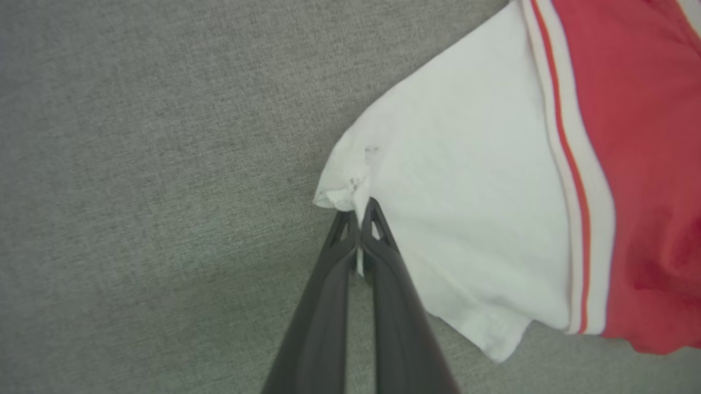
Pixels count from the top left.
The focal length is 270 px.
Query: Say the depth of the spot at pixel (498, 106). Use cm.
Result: 12.0 centimetres
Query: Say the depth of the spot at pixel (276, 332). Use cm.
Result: 11.7 centimetres
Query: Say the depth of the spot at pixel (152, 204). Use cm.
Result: 10.8 centimetres
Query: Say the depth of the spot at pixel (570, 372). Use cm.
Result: 13.9 centimetres
